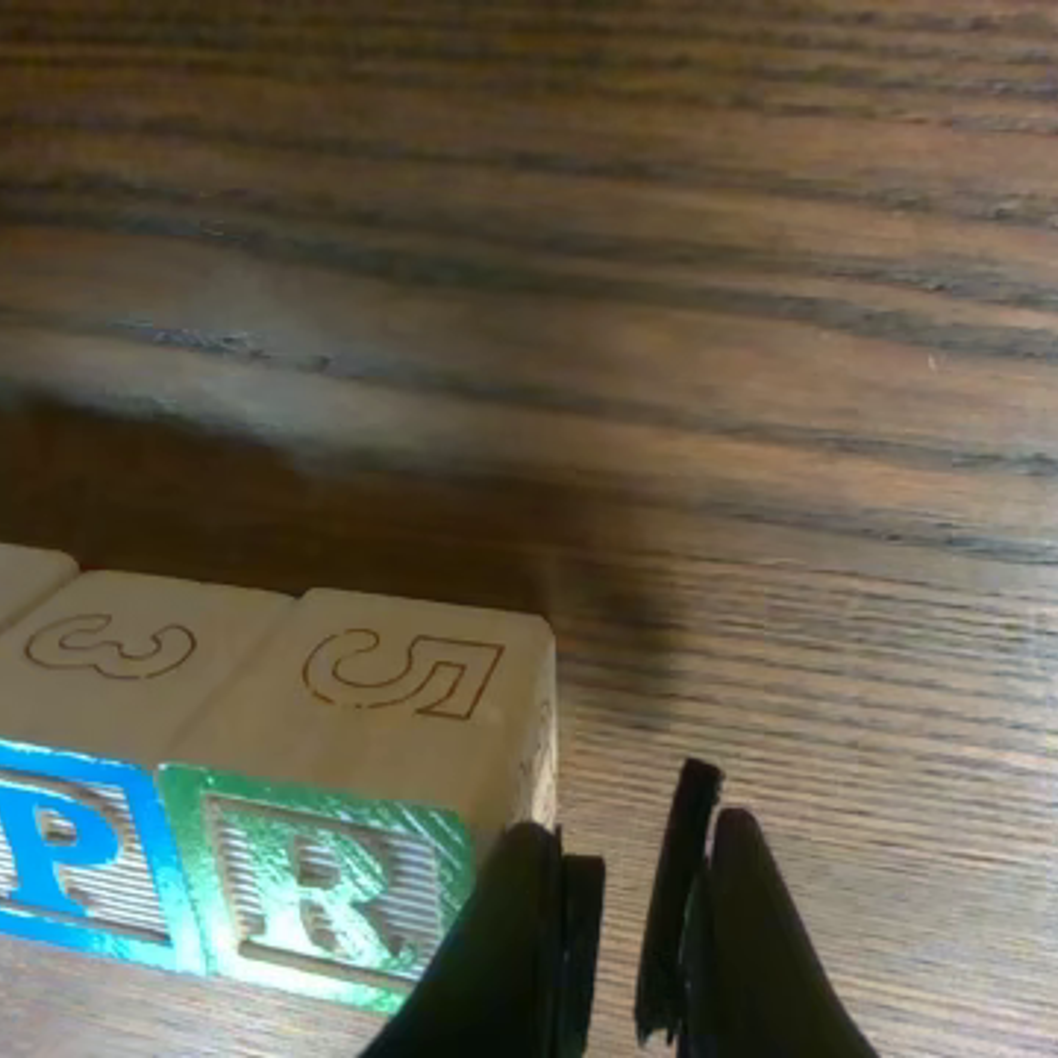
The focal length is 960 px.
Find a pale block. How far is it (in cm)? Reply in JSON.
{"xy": [362, 759], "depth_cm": 8.8}
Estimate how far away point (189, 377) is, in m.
0.103
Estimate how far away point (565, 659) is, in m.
0.109
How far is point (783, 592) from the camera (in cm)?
9.9
